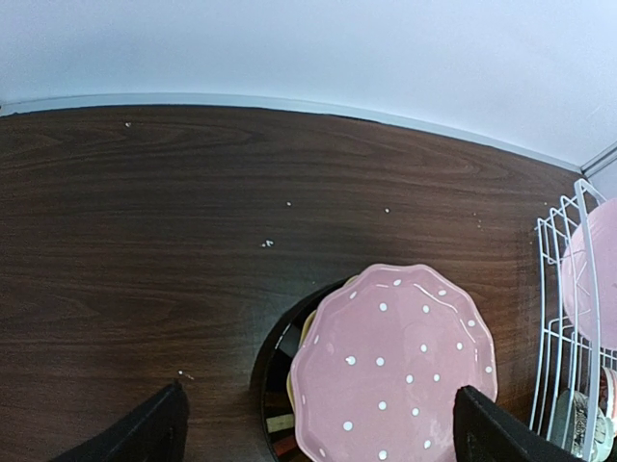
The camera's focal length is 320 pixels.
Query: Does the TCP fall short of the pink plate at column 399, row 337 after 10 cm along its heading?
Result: Yes.
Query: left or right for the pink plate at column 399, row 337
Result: right
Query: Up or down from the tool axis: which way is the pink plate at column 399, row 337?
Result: Down.
